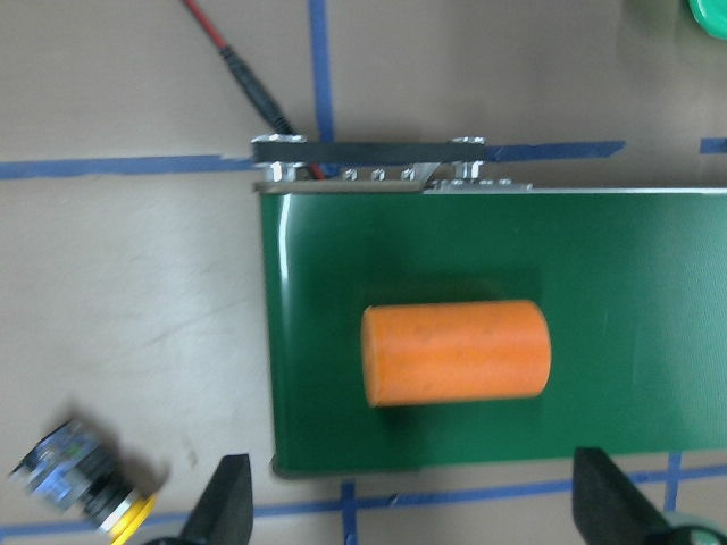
To protect a centred gripper from the green button at (708,19), on which side should a bumper pad go, right or left?
1. left
2. right
2
If the gripper were lined up over the orange cylinder at (445,352) but meant to reach the green button at (708,19), which way should it shift in the image, right or left?
1. right
2. left
1
